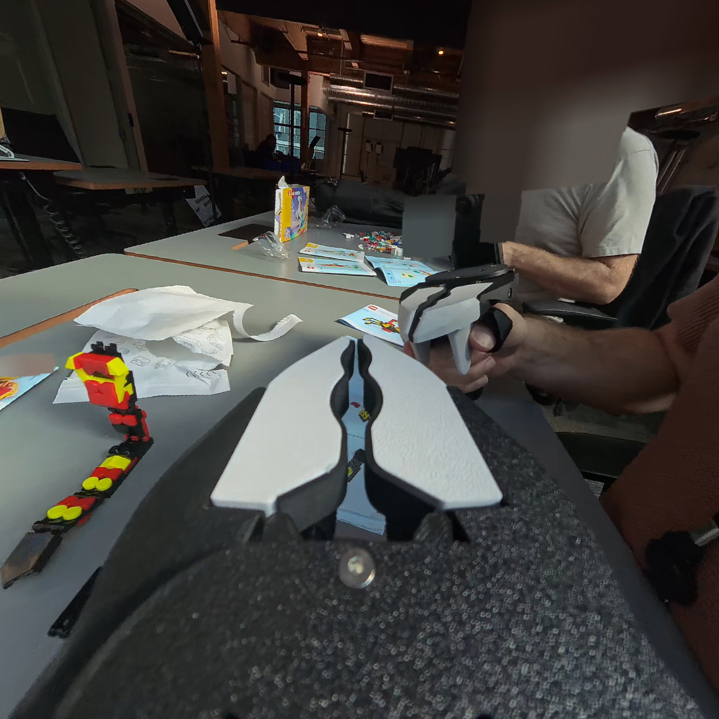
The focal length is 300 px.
[request] Is the spot at pixel (75,429) or is the spot at pixel (178,41) the farther one from the camera?
[reply] spot at pixel (178,41)
[request] Q: distance between the spot at pixel (271,362) and the spot at pixel (271,214), in centimeters? No need to be exact. Just the number.
[reply] 118
[request] I want to know how far the spot at pixel (244,170) is from the spot at pixel (178,41). Report lengths in centimeters. No need to be exact. Just the number.
[reply] 250
[request] Determine the distance from the spot at pixel (415,188) to the spot at pixel (75,429). Report lengths in centimeters. No need to be exact. Just the number.
[reply] 482
